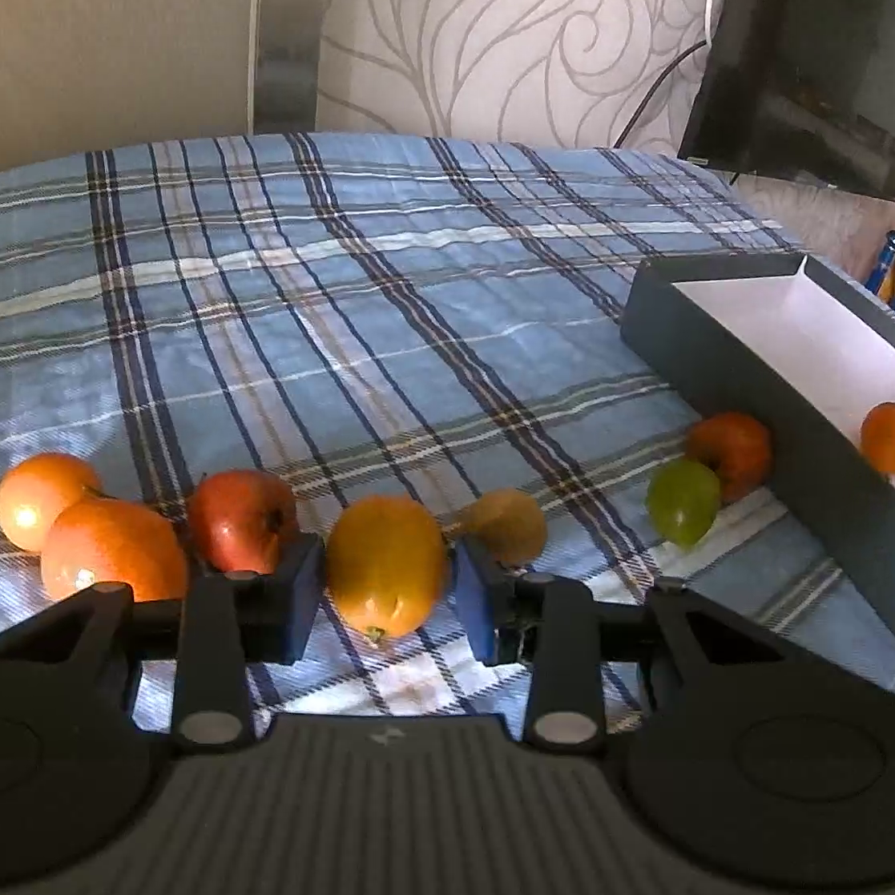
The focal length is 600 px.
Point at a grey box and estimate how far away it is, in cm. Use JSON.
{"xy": [736, 380], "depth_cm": 21.5}
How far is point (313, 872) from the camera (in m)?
0.04
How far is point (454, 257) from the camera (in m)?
0.32
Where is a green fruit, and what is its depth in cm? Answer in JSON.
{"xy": [684, 501], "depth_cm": 18.0}
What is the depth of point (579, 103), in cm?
60.6
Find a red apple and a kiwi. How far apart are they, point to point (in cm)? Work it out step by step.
Red apple: at (241, 521), depth ≈ 14.8 cm
Kiwi: at (508, 525), depth ≈ 16.7 cm
Offset in the image plane ≈ 7.2 cm
Depth offset = 16.7 - 14.8 = 1.9 cm
Distance = √(offset in the image plane² + depth offset²) = √(7.2² + 1.9²) = 7.4 cm
